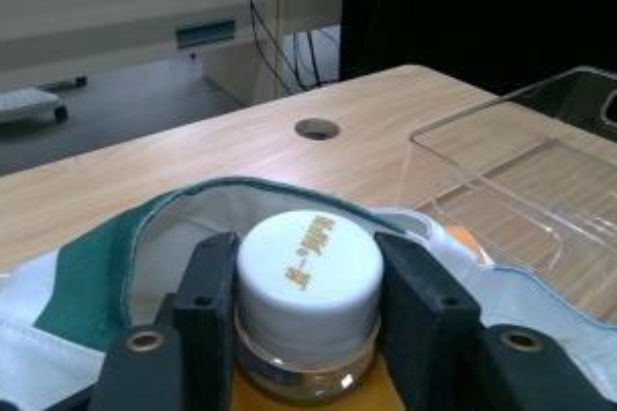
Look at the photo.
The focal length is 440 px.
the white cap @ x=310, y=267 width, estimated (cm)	3
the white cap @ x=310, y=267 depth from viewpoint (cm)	8
